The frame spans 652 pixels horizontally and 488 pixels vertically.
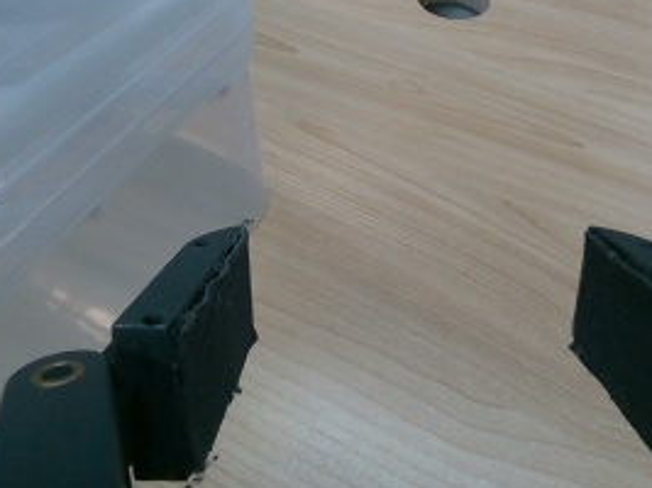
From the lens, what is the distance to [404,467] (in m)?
0.187

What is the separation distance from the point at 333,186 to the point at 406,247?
49 millimetres

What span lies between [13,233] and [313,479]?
4.86 inches

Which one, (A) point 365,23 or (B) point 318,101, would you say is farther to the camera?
(A) point 365,23

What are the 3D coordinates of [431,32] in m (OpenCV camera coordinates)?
(0.067, -0.135, 0.329)

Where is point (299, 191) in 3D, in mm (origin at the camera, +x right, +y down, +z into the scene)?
(-12, -26, 259)

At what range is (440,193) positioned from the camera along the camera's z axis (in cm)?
25.5

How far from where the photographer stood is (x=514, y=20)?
33.5 centimetres

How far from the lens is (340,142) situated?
0.907ft

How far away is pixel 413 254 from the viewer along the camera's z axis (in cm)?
23.6

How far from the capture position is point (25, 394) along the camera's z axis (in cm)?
6.6

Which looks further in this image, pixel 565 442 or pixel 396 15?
pixel 396 15

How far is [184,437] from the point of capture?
73mm

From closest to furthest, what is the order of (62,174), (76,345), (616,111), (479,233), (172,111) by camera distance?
1. (62,174)
2. (172,111)
3. (76,345)
4. (479,233)
5. (616,111)

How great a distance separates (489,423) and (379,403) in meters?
0.041

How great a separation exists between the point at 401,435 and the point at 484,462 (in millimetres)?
31

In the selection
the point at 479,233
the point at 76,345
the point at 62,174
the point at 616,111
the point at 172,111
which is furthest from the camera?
the point at 616,111

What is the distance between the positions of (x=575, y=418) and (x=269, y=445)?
0.114 m

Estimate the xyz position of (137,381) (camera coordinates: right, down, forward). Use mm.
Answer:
(-24, 18, 71)

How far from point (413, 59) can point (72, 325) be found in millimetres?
231

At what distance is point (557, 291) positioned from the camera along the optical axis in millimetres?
223

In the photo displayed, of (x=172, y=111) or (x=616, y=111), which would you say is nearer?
(x=172, y=111)

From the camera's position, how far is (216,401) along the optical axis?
84 mm
